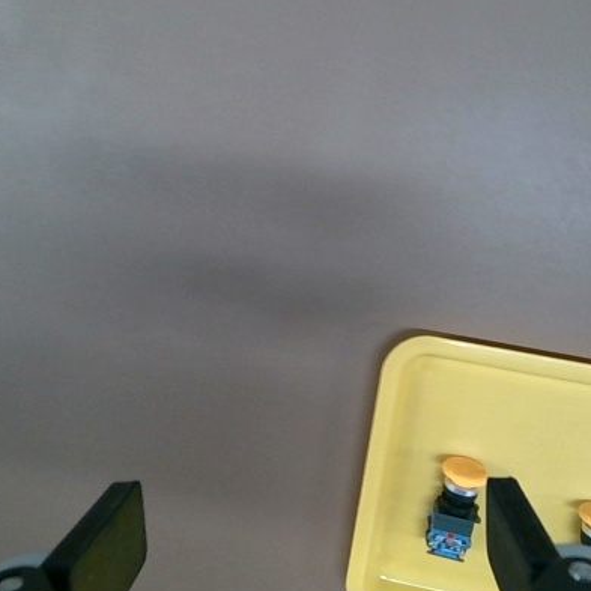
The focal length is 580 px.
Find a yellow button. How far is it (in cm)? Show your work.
Position in the image: (462, 469)
Opposite edges: (444, 472), (486, 472)
Span in pixels = 486 - 444 = 42 px
Actual span ~ 3.5 cm
Distance from the camera = focal length * actual span / span in pixels = 580 * 3.5 / 42 = 48.3 cm
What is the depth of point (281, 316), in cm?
49.8
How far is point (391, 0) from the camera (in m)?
0.446
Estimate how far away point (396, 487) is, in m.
0.512
